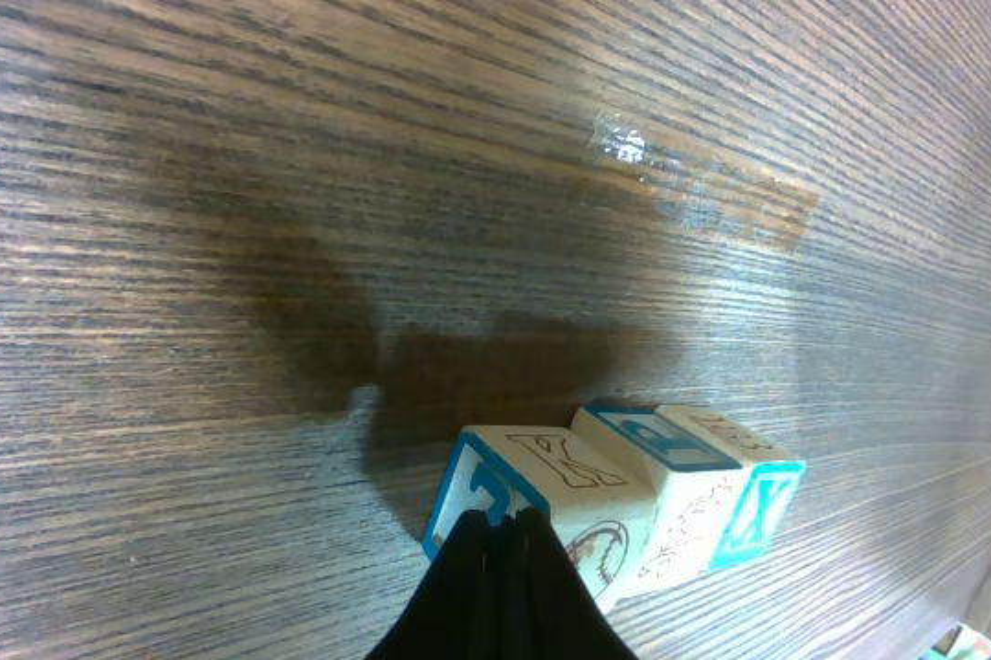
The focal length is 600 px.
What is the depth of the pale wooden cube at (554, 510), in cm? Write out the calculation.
Actual size ≈ 4.1 cm
Endpoints: (445, 477), (647, 539)
Apparent size = sqrt((647 - 445)^2 + (539 - 477)^2) = 211 px
Distance from the camera = focal length * actual size / apparent size = 600 * 4.1 / 211 = 11.7 cm
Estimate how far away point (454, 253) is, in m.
0.10
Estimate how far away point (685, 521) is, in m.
0.12
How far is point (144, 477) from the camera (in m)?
0.09
